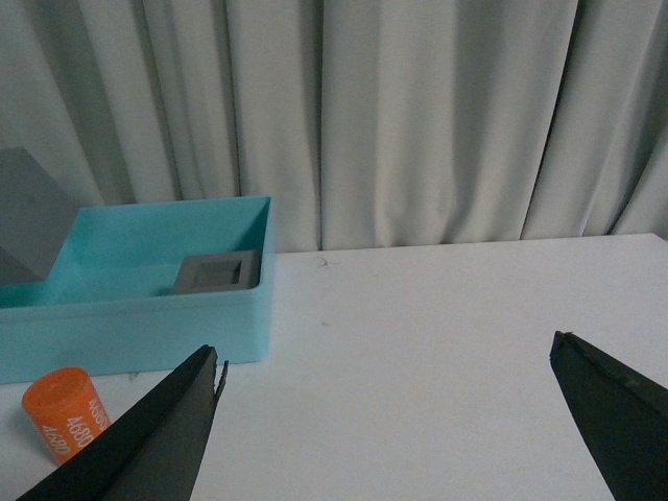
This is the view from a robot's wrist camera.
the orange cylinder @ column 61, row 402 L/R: left
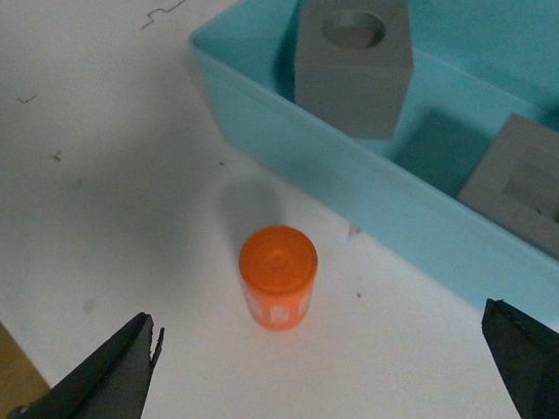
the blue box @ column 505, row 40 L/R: right
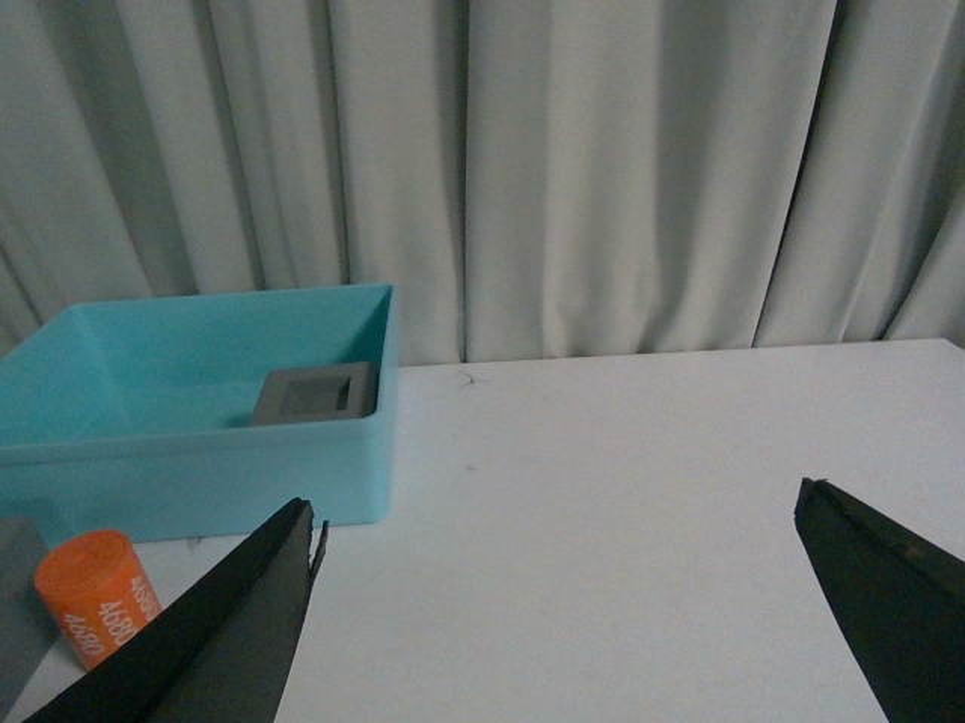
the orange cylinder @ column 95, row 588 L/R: left
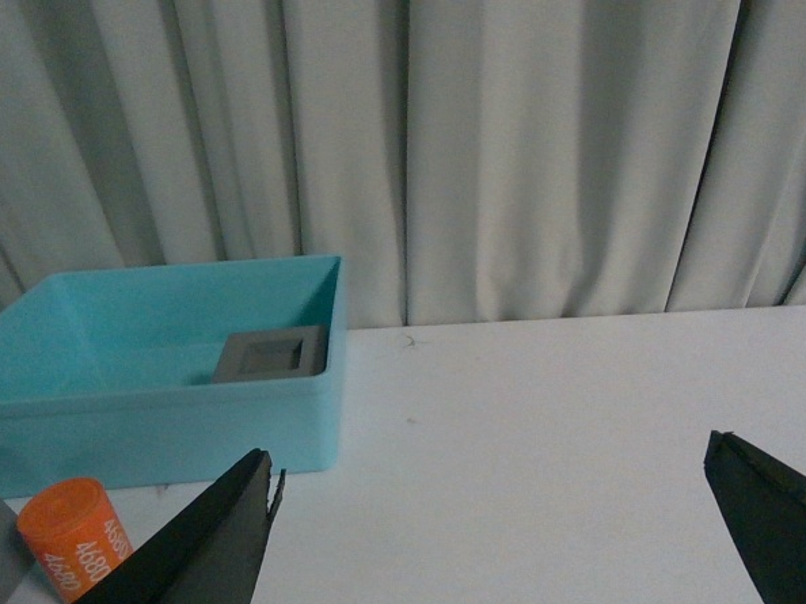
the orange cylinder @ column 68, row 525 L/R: left
